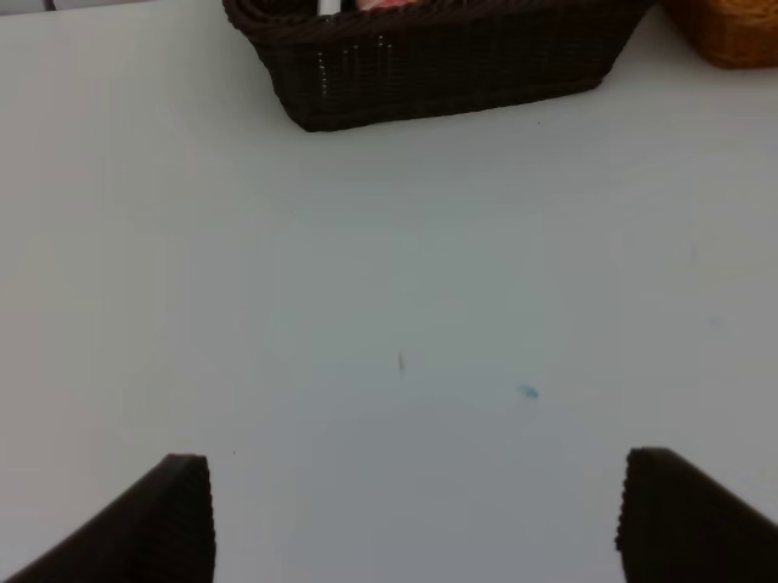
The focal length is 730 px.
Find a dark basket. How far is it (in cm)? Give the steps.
Position in the image: (430, 57)
Endpoints: (266, 65), (612, 65)
Apparent size = 612 − 266 = 346 px
Real size ≈ 24.8 cm
Distance from the camera = focal length × real size ÷ apparent size = 730 × 24.8 ÷ 346 = 52.3 cm
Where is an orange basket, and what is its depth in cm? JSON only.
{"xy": [733, 33], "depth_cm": 53.7}
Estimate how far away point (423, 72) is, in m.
0.499
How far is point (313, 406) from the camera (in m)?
0.406
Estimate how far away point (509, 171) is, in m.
0.523
